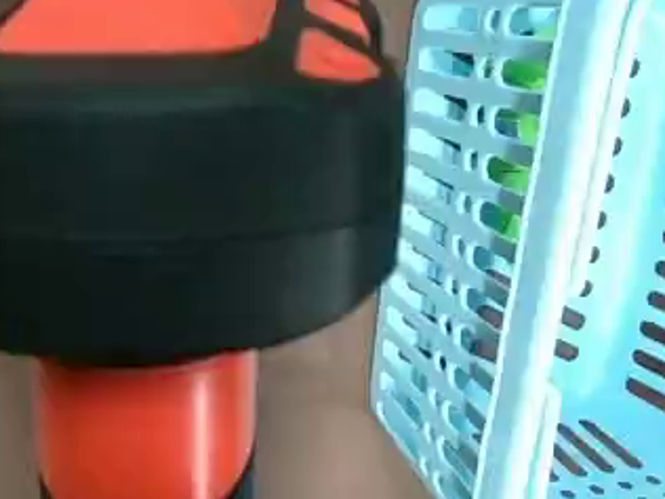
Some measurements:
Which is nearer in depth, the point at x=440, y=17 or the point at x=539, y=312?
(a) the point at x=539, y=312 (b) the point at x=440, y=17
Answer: (a) the point at x=539, y=312
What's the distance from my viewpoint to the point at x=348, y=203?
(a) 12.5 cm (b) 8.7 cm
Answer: (b) 8.7 cm
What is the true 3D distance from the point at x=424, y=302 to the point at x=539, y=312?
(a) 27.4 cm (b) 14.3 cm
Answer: (b) 14.3 cm
